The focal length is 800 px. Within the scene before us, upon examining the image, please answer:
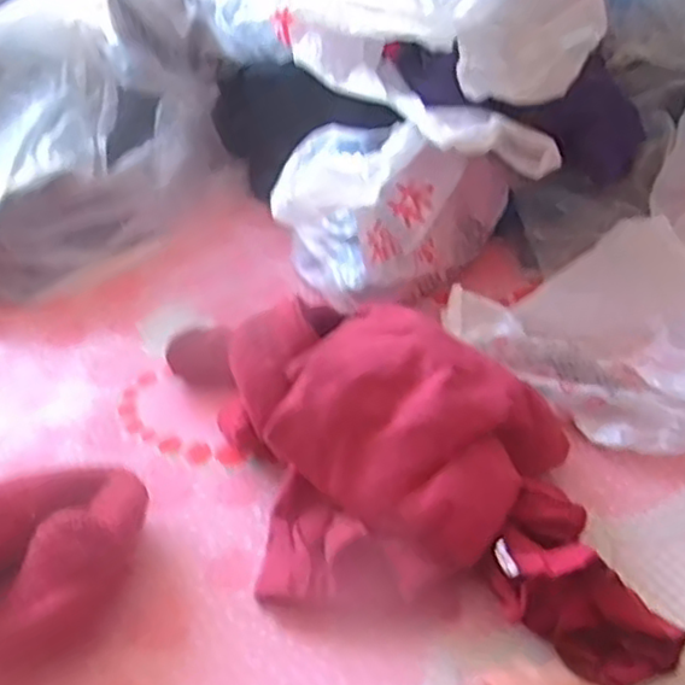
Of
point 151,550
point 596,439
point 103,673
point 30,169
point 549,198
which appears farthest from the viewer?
point 549,198

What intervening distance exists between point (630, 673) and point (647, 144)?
55.7cm

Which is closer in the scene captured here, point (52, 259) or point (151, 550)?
point (151, 550)

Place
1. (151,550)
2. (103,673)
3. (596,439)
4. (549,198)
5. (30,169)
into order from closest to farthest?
(103,673) < (151,550) < (596,439) < (30,169) < (549,198)

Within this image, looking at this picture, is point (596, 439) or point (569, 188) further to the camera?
point (569, 188)

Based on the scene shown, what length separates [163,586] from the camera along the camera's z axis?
62.1 cm

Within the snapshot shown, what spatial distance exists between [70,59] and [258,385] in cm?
52.6

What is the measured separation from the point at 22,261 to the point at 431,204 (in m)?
0.442

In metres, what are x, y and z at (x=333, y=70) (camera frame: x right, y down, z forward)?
(-0.010, -0.291, 0.840)

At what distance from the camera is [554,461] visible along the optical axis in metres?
0.687

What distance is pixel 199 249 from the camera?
92.3cm

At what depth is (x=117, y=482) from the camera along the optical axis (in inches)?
24.53

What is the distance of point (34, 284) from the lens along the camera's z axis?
0.860 metres

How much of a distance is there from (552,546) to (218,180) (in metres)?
0.576

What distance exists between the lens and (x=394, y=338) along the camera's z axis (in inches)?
26.06

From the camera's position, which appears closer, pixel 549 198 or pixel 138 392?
pixel 138 392

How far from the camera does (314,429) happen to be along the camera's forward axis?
0.618m

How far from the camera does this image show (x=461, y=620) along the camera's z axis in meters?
0.621

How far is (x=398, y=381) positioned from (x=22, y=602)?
0.316m

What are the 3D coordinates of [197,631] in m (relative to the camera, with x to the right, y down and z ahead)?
(-0.108, 0.212, 0.600)

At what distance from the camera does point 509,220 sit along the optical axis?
3.076 ft

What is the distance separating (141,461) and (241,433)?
9.6cm

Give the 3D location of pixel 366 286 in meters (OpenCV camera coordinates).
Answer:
(0.023, -0.057, 0.806)
